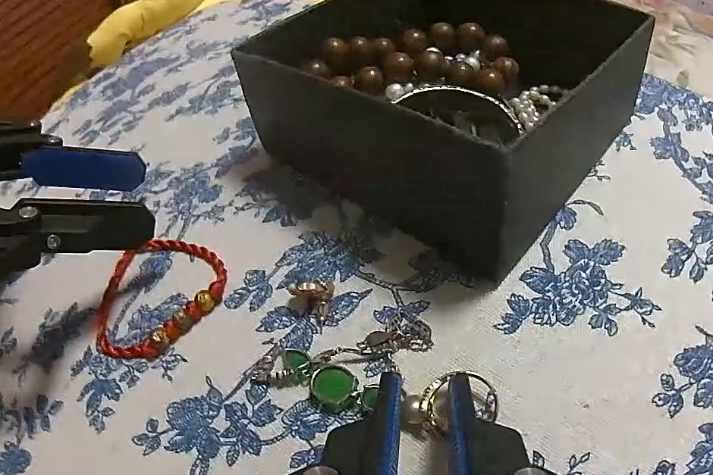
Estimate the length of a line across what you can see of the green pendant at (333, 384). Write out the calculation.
Real span ≈ 1.4 cm
Edge pixels: (323, 409), (342, 367)
Span in the image = √((342 − 323)² + (409 − 367)²) = 46 px
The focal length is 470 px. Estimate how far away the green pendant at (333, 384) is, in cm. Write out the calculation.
Depth = focal length × real span ÷ span in the image = 470 × 1.4 ÷ 46 = 14.3 cm
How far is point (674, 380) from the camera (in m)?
0.127
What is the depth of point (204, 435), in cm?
12.8
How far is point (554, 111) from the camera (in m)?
0.117
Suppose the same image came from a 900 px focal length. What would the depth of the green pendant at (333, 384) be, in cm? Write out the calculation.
Depth = focal length × real span ÷ span in the image = 900 × 1.4 ÷ 46 = 27.4 cm
